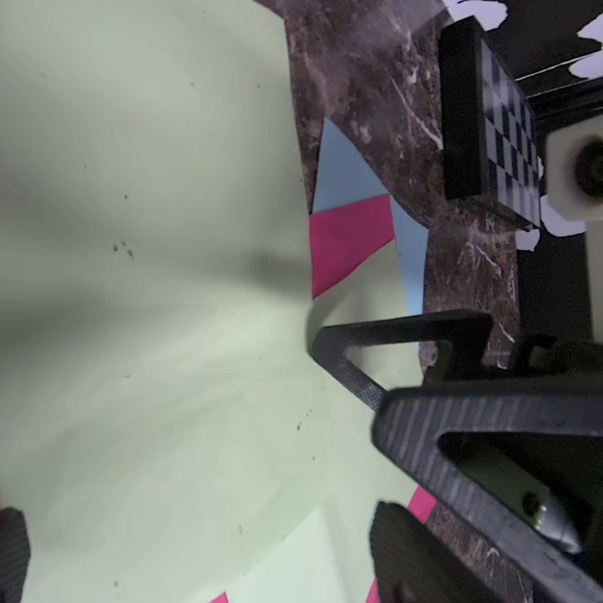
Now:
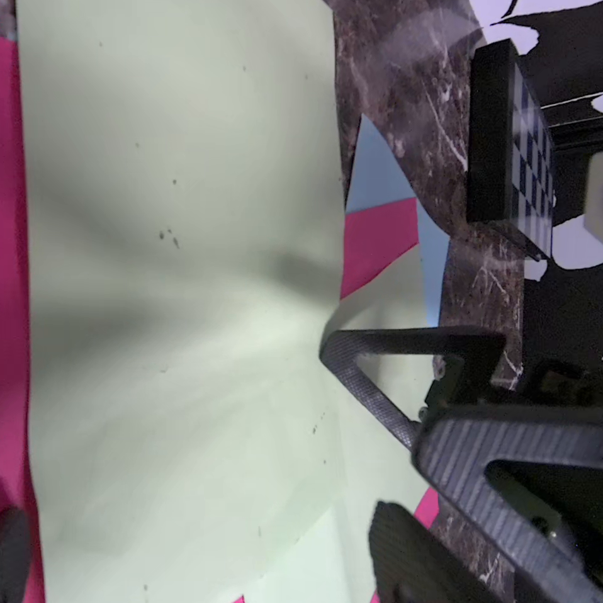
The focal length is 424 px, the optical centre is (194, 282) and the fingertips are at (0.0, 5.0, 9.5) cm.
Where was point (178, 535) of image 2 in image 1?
[150, 534]
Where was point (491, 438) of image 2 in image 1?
[440, 413]
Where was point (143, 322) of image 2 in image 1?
[101, 332]
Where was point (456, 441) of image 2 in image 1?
[408, 419]
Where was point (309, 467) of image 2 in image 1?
[295, 465]
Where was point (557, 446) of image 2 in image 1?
[500, 415]
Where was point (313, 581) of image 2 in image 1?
[300, 577]
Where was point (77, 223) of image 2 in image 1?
[28, 239]
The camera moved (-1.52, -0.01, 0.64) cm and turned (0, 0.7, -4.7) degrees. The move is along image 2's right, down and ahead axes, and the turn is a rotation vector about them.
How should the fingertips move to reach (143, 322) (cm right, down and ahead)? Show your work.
Match in image 1: (101, 332)
Lens distortion: small
Corrected for the turn = (101, 332) rotated by (0, -0.7, 4.7) degrees = (92, 324)
Disparity in x = 92 − 143 = -51 px
Pixels from centre = 92 − 194 = -102 px
Depth = (focal length × move right − pixels from centre × move ahead) ÷ disparity = (424 × (-1.52) − (-102) × 0.64) ÷ (-51) = (-644.48 − (-65.28)) ÷ (-51) = -579.2 ÷ (-51) = 11.4 cm
Right of the camera = (x − centre x) × depth ÷ focal length = (143 − 194) × 11.4 ÷ 424 = -1.4 cm
Down from the camera = (y − centre y) × depth ÷ focal length = (322 − 282) × 11.4 ÷ 424 = 1.1 cm
From the fingertips = (right, down, depth) − fingertips = (-1.4, 1.1, 11.4) − (0.0, 5.0, 9.5) = (-1.4, -3.9, 1.9) cm
Between the fingers? no
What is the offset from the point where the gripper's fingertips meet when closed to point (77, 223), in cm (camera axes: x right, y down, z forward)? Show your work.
Match in image 1: (28, 239)
Lens distortion: small
Corrected for the turn = (28, 239) rotated by (0, -0.7, 4.7) degrees = (26, 225)
Disparity in x = 26 − 77 = -51 px
Pixels from centre = 26 − 194 = -168 px
Depth = (focal length × move right − pixels from centre × move ahead) ÷ disparity = (424 × (-1.52) − (-168) × 0.64) ÷ (-51) = (-644.48 − (-107.52)) ÷ (-51) = -536.96 ÷ (-51) = 10.5 cm
Right of the camera = (x − centre x) × depth ÷ focal length = (77 − 194) × 10.5 ÷ 424 = -2.9 cm
Down from the camera = (y − centre y) × depth ÷ focal length = (223 − 282) × 10.5 ÷ 424 = -1.5 cm
From the fingertips = (right, down, depth) − fingertips = (-2.9, -1.5, 10.5) − (0.0, 5.0, 9.5) = (-2.9, -6.5, 1.0) cm
Between the fingers? no
